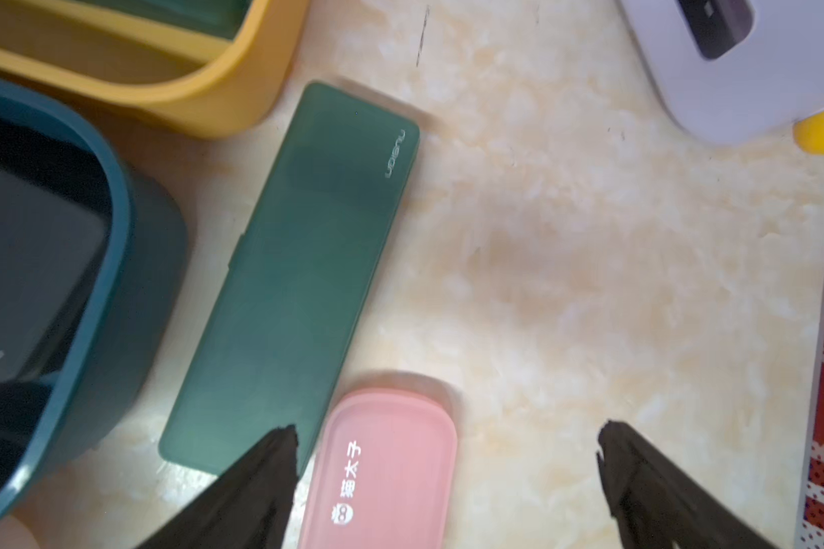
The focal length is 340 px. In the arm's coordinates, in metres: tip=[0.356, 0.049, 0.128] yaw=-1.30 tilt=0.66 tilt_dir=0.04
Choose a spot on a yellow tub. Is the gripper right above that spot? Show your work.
Yellow tub: pixel (195, 82)
Where the gripper would land: (413, 383)
Offset right in the picture ≈ -0.103 m
Offset up in the picture ≈ 0.127 m
Picture right, in the arm's axes = (cos(yaw), sin(yaw)) = (cos(-1.30), sin(-1.30)) = (0.267, -0.964)
Picture up, in the arm's axes = (-sin(yaw), cos(yaw)) = (0.964, 0.267)
Move = offset right · picture right + offset up · picture up = -0.103 · (0.267, -0.964) + 0.127 · (0.964, 0.267) = (0.095, 0.133) m
Goal = tip + move = (0.356, 0.049) + (0.095, 0.133) = (0.451, 0.182) m
Distance to move = √(0.095² + 0.133²) = 0.163 m
Lined up (within 0.02 m)? 0.163 ≥ 0.02, so no
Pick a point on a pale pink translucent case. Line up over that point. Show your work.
Pale pink translucent case: pixel (386, 451)
Where the gripper would land: (413, 383)
Offset right in the picture ≈ -0.015 m
Offset up in the picture ≈ -0.034 m
Picture right, in the arm's axes = (cos(yaw), sin(yaw)) = (cos(-1.30), sin(-1.30)) = (0.267, -0.964)
Picture up, in the arm's axes = (-sin(yaw), cos(yaw)) = (0.964, 0.267)
Move = offset right · picture right + offset up · picture up = -0.015 · (0.267, -0.964) + (-0.034) · (0.964, 0.267) = (-0.037, 0.005) m
Goal = tip + move = (0.356, 0.049) + (-0.037, 0.005) = (0.319, 0.054) m
Distance to move = √((-0.037)² + 0.005²) = 0.037 m
Lined up before the move (within 0.02 m)? 0.037 ≥ 0.02, so no
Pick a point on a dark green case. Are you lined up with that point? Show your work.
Dark green case: pixel (262, 376)
Where the gripper would land: (413, 383)
Offset right in the picture ≈ -0.080 m
Offset up in the picture ≈ 0.008 m
Picture right, in the arm's axes = (cos(yaw), sin(yaw)) = (cos(-1.30), sin(-1.30)) = (0.267, -0.964)
Picture up, in the arm's axes = (-sin(yaw), cos(yaw)) = (0.964, 0.267)
Move = offset right · picture right + offset up · picture up = -0.080 · (0.267, -0.964) + 0.008 · (0.964, 0.267) = (-0.014, 0.079) m
Goal = tip + move = (0.356, 0.049) + (-0.014, 0.079) = (0.342, 0.128) m
Distance to move = √((-0.014)² + 0.079²) = 0.080 m
Lined up (within 0.02 m)? 0.080 ≥ 0.02, so no
